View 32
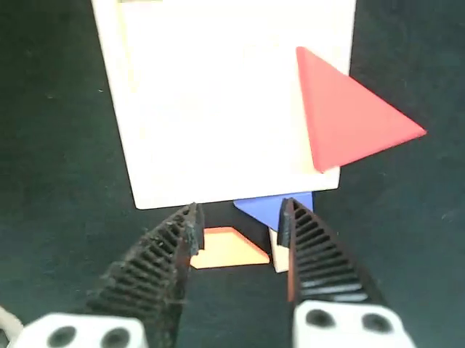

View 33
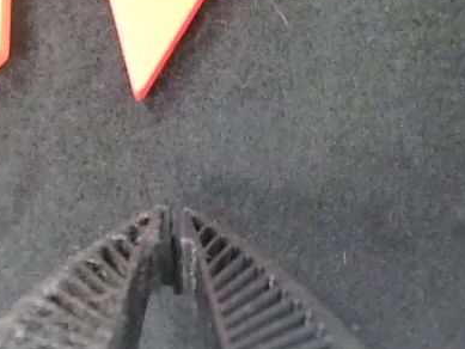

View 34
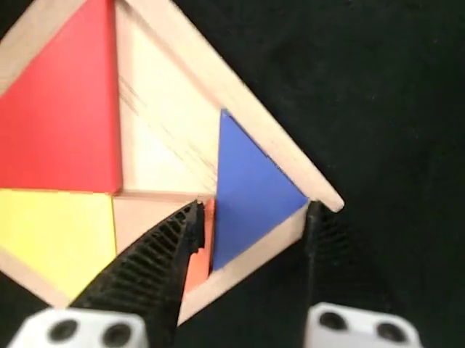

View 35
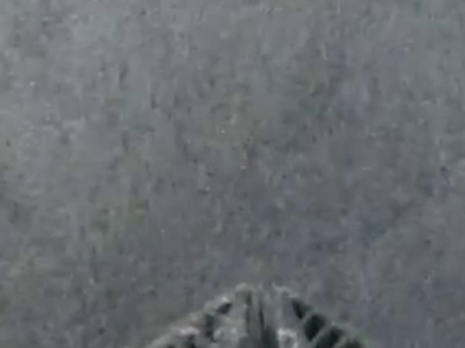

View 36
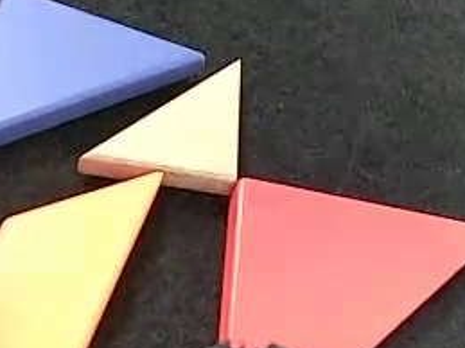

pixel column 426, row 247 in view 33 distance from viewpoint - 14 cm
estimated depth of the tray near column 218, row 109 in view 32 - 18 cm
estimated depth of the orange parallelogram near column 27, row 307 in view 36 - 16 cm
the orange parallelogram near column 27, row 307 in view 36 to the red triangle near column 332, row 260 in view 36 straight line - 6 cm
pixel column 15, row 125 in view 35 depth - 15 cm
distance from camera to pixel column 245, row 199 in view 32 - 21 cm
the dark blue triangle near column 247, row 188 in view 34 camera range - 13 cm
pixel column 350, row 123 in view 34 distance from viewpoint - 13 cm
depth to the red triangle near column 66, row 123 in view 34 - 11 cm
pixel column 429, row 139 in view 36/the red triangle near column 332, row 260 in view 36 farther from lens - pixel column 429, row 139 in view 36
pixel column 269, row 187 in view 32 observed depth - 21 cm
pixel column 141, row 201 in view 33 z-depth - 13 cm
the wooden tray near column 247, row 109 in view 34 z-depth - 12 cm
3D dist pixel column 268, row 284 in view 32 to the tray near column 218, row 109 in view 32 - 14 cm
